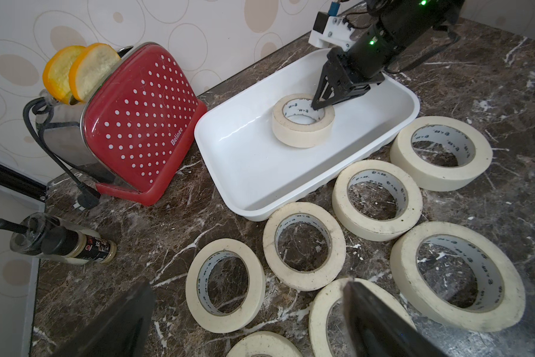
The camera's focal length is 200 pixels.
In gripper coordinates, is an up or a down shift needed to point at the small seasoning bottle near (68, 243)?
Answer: down
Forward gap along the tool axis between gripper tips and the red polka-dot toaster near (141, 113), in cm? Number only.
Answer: 29.4
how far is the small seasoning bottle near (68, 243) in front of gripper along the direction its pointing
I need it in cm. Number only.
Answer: 17.3
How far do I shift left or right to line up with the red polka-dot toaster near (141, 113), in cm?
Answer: 18.4 to the left
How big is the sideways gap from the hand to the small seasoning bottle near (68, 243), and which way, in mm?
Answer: 280 to the left
